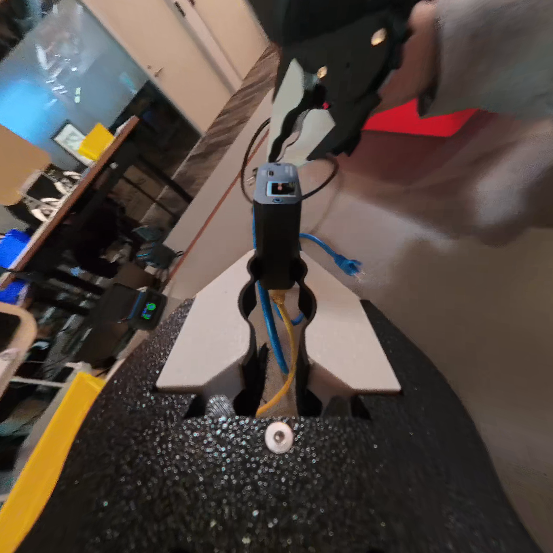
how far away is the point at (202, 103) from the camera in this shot 145.5 inches
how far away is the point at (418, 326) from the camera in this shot 8.1 inches
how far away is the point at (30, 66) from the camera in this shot 98.5 inches
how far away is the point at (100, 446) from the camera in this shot 2.0 inches
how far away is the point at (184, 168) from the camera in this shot 141.2 inches
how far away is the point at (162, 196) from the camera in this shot 137.8 inches
